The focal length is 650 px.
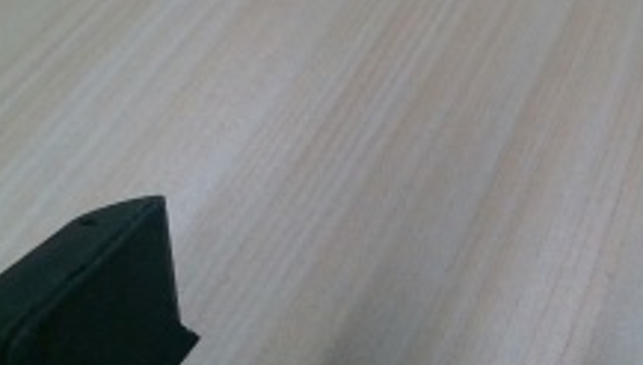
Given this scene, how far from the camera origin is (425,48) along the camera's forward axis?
0.555ft

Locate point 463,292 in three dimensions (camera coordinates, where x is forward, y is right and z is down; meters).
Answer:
(0.133, 0.030, 0.023)

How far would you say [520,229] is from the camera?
0.457 ft

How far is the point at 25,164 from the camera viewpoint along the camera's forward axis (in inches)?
6.30

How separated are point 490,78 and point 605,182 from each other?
40 mm

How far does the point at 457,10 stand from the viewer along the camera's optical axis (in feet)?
0.58

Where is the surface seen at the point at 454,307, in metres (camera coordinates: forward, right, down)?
(0.132, 0.028, 0.026)

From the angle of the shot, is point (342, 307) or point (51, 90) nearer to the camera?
point (342, 307)

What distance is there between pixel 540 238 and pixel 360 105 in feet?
0.18

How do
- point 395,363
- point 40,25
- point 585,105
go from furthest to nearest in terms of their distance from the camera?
point 40,25
point 585,105
point 395,363

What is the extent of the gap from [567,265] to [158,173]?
95 millimetres

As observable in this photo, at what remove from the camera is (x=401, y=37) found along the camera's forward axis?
0.17 metres

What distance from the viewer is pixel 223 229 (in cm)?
14.6

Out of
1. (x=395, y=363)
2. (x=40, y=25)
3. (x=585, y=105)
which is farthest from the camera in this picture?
(x=40, y=25)

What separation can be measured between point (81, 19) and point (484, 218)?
0.12m

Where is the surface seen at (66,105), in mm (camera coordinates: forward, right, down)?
(169, -62, -19)

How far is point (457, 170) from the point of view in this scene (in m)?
0.15

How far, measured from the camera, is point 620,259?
13.3 cm

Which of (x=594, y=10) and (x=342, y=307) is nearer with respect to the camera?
(x=342, y=307)

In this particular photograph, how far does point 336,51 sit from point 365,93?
0.02 metres

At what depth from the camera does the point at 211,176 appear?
0.504ft

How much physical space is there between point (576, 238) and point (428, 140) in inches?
1.64
